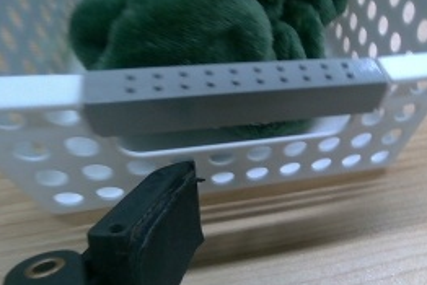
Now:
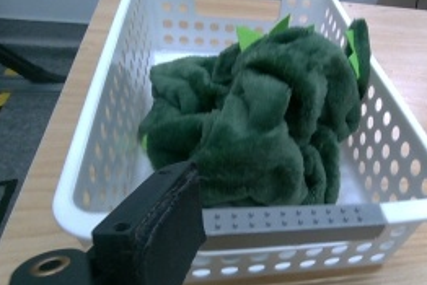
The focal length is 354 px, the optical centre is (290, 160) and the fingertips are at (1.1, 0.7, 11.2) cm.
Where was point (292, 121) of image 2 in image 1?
out of view
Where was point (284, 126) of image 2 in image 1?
out of view
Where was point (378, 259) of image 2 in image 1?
[381, 160]
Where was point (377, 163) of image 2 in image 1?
[373, 46]
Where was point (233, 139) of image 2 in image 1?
out of view
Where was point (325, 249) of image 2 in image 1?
[309, 145]
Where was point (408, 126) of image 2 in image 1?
out of view
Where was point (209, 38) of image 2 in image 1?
out of view
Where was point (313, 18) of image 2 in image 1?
out of view
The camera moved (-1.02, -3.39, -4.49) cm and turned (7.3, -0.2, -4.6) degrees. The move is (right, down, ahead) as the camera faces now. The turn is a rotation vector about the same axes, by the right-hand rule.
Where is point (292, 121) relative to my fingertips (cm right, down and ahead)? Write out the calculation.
Same point in image 1: out of view, so can't triangulate
Depth ≈ 18.6 cm
Right of the camera = (x - centre x) · depth / focal length = (292 - 290) · 18.6 / 354 = 0.1 cm
Down from the camera = (y - centre y) · depth / focal length = (121 - 160) · 18.6 / 354 = -2.0 cm
From the fingertips = (right, down, depth) - fingertips = (0.1, -2.0, 18.6) - (1.1, 0.7, 11.2) = (-1.0, -2.7, 7.4) cm
Would the fingertips close on that exact spot? no
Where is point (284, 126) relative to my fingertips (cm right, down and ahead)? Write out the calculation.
Same point in image 1: out of view, so can't triangulate
Depth ≈ 17.1 cm
Right of the camera = (x - centre x) · depth / focal length = (284 - 290) · 17.1 / 354 = -0.3 cm
Down from the camera = (y - centre y) · depth / focal length = (126 - 160) · 17.1 / 354 = -1.6 cm
From the fingertips = (right, down, depth) - fingertips = (-0.3, -1.6, 17.1) - (1.1, 0.7, 11.2) = (-1.4, -2.3, 5.9) cm
Would the fingertips close on that exact spot? no
